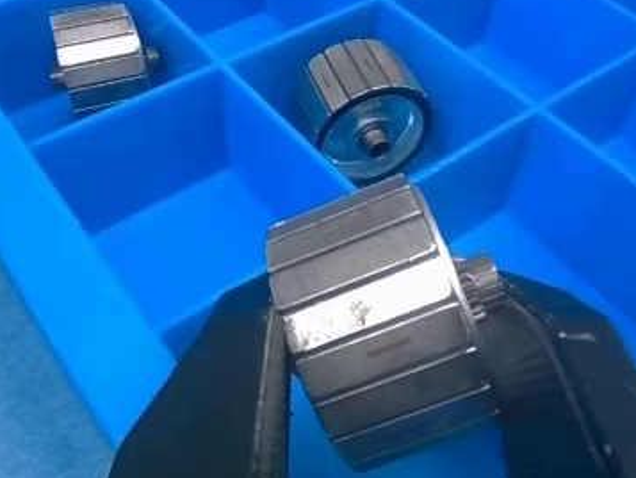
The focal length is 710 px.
Estimate depth: the upended roller at (364, 109). 16.9 centimetres
Estimate depth: the surface at (269, 289). 8.9 centimetres
Estimate depth: the surface at (497, 29). 21.8 centimetres
Estimate depth: the surface at (260, 113). 15.7 centimetres
